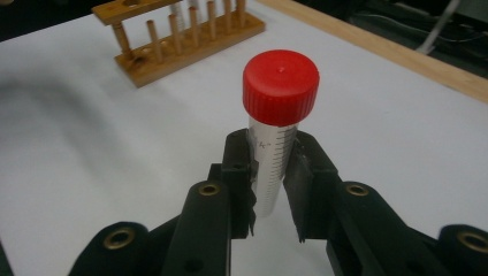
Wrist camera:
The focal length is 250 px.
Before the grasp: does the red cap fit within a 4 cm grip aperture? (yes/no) Yes
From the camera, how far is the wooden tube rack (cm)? ~35.0 cm
